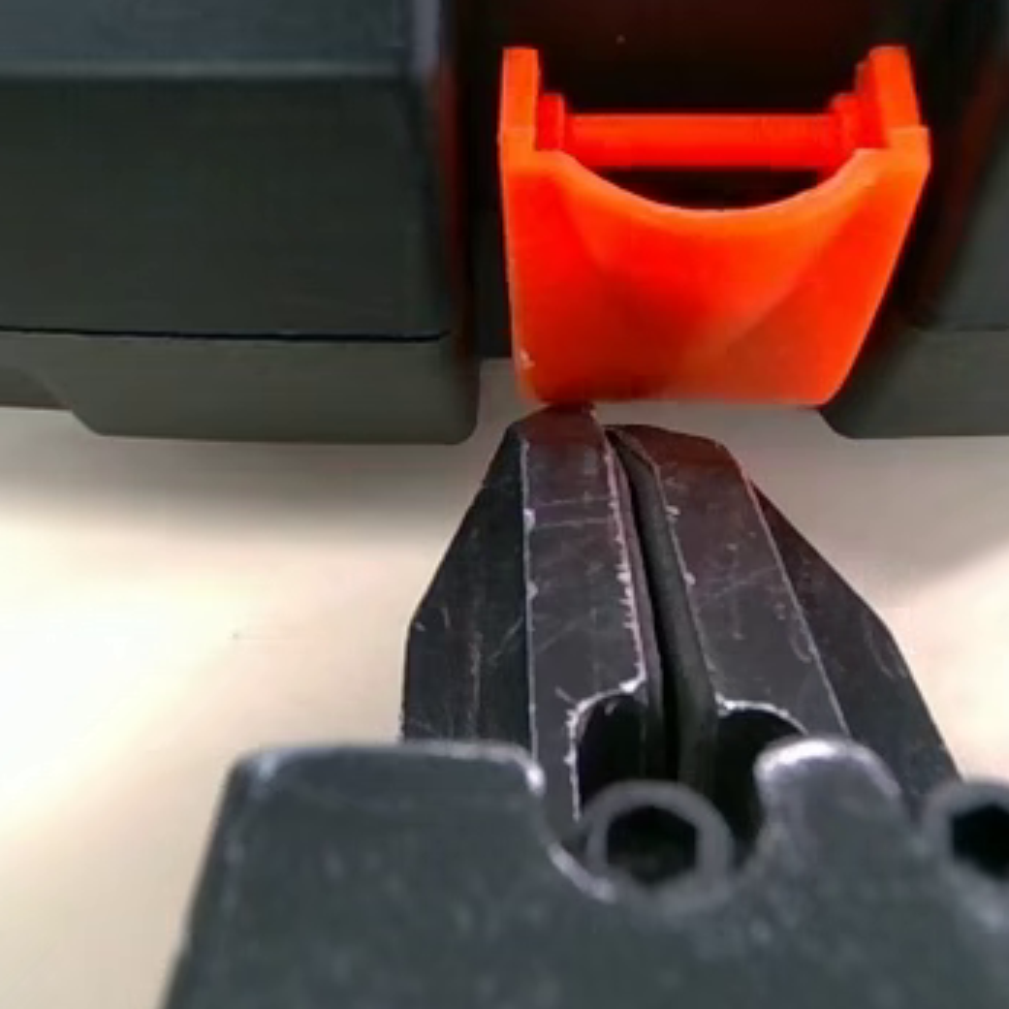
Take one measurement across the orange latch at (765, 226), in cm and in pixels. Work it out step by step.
True size ≈ 2.5 cm
Opposite edges: (504, 226), (911, 226)
Size in pixels = 911 - 504 = 407 px
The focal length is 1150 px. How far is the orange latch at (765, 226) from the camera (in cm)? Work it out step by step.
Distance from the camera = focal length · true size / size in pixels = 1150 · 2.5 / 407 = 7.1 cm
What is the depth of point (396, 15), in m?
0.063
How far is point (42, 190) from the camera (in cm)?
7.2
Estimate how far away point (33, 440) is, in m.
0.116
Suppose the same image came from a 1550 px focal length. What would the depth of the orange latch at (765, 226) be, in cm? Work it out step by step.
Distance from the camera = focal length · true size / size in pixels = 1550 · 2.5 / 407 = 9.5 cm
